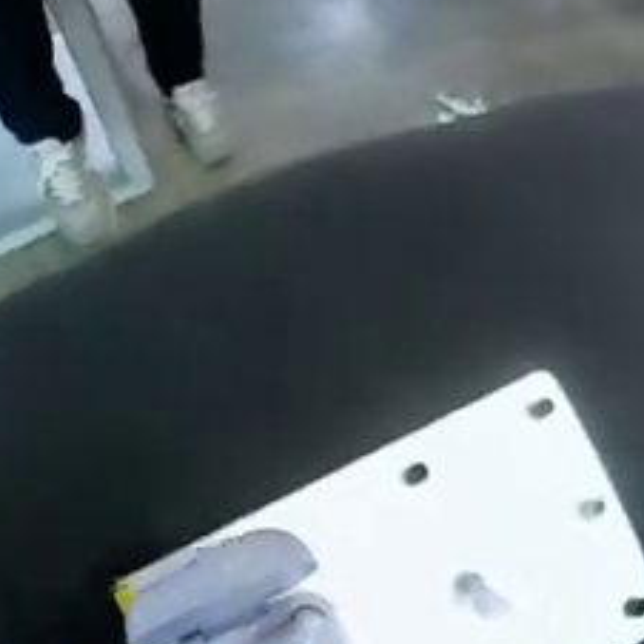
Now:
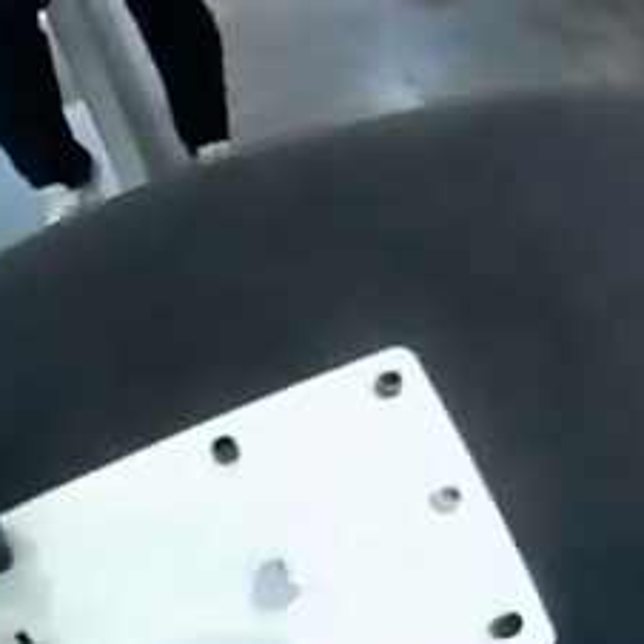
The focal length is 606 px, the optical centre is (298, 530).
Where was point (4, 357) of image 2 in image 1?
[141, 377]
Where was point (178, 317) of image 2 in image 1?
[332, 336]
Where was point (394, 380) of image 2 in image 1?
[547, 405]
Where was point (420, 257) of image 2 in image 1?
[541, 278]
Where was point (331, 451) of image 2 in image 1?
[501, 471]
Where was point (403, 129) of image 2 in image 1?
[499, 134]
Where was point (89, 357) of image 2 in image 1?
[246, 378]
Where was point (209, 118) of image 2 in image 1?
[184, 55]
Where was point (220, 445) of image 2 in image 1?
[410, 472]
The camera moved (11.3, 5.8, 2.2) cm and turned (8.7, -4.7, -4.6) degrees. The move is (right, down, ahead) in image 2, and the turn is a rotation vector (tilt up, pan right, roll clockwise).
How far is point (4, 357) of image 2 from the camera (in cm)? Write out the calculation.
In image 1: (141, 377)
Lens distortion: too large to triangulate
Depth by eye ≈ 30.2 cm
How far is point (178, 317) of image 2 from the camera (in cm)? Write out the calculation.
In image 1: (332, 336)
Lens distortion: too large to triangulate
Depth by eye ≈ 29.7 cm
